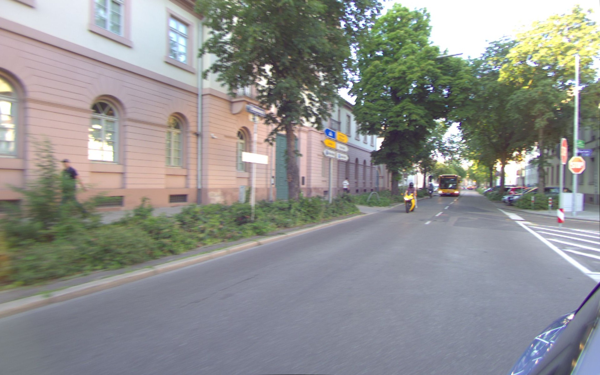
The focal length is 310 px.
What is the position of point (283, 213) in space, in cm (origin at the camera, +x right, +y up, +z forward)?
(-45, -106, 1136)

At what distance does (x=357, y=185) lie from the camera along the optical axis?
120 ft

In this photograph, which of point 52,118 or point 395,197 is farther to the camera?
point 395,197

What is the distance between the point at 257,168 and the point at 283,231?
9.58 meters

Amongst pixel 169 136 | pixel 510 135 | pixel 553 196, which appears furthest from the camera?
pixel 510 135

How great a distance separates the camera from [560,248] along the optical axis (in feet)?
24.1

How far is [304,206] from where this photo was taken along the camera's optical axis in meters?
11.9

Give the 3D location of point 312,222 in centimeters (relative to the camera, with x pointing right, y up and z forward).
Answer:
(61, -137, 1139)

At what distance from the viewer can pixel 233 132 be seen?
1645cm

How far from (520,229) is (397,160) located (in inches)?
652

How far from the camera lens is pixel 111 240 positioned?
213 inches

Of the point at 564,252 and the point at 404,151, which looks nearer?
the point at 564,252

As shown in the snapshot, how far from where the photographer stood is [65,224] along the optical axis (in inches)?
245

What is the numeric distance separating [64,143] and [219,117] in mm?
6793

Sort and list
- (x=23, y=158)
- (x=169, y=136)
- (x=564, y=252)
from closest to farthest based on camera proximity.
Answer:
(x=564, y=252) → (x=23, y=158) → (x=169, y=136)

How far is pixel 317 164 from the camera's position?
25.4 metres

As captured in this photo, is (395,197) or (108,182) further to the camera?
(395,197)

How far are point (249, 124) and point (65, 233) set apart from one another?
1261cm

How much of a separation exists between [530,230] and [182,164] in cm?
1406

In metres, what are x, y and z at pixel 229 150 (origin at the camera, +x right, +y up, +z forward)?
(-3.46, 1.66, 16.19)

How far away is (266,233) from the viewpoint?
344 inches

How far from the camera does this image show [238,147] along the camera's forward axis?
17431mm

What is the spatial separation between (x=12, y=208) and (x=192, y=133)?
941cm
